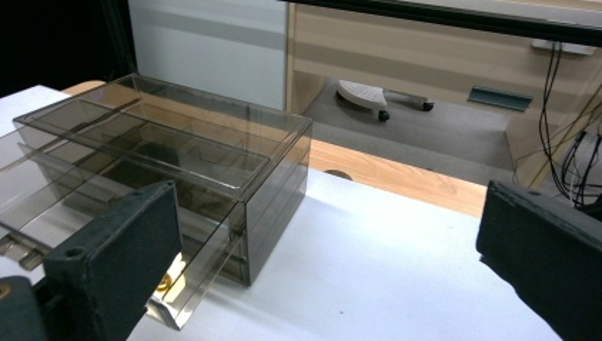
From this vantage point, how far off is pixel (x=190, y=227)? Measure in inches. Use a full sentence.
The range from the camera to pixel (x=190, y=227) is 9.8 inches.

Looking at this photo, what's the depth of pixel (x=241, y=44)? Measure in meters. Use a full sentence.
Pixel (x=241, y=44) appears at a camera distance of 1.433 meters.

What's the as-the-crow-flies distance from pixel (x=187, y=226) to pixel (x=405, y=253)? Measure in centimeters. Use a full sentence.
The distance from pixel (x=187, y=226) to pixel (x=405, y=253) is 20.8 centimeters.

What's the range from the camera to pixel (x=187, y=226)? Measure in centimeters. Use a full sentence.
Pixel (x=187, y=226) appears at a camera distance of 25.0 centimeters.

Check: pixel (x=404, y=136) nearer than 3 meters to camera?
Yes.

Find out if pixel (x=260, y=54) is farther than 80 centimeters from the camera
Yes.

